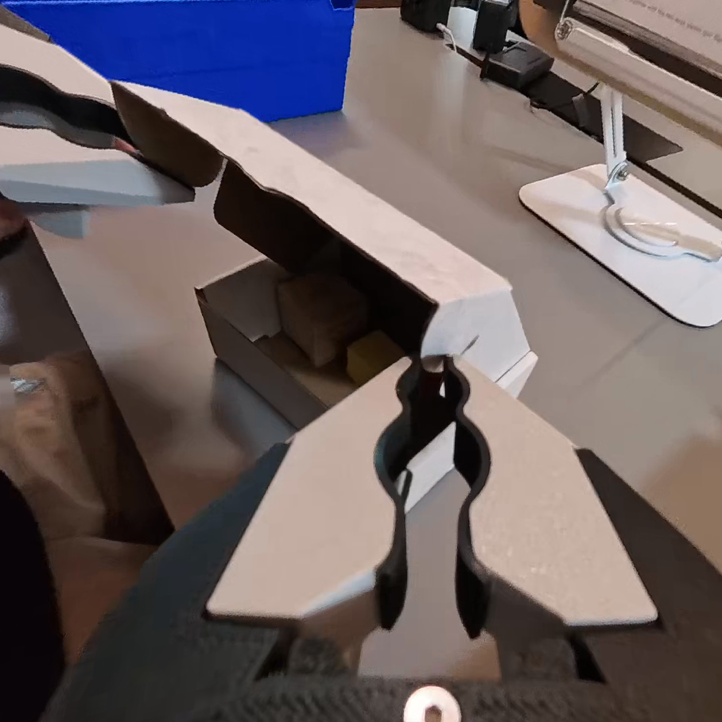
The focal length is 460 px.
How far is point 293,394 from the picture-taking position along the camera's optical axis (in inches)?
9.66

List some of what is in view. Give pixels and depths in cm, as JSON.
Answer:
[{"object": "mailer box", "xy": [266, 365], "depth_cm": 25.1}, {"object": "table", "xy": [659, 413], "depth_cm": 28.3}]

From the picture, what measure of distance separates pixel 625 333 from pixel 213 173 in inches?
11.74

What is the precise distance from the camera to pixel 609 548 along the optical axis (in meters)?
0.065

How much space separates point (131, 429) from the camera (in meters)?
0.268

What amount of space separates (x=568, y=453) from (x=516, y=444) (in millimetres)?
10

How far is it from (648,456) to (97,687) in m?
0.295

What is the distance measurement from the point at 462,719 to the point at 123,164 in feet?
0.724

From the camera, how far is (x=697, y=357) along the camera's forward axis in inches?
12.57

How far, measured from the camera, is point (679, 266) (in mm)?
389

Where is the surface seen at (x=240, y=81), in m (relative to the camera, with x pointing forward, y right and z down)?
(0.469, -0.101, -0.252)

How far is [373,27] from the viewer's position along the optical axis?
0.741m

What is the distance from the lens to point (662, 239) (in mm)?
402

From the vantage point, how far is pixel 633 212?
42.9 cm

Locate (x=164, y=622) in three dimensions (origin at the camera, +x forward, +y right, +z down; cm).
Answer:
(6.5, -2.6, 3.6)
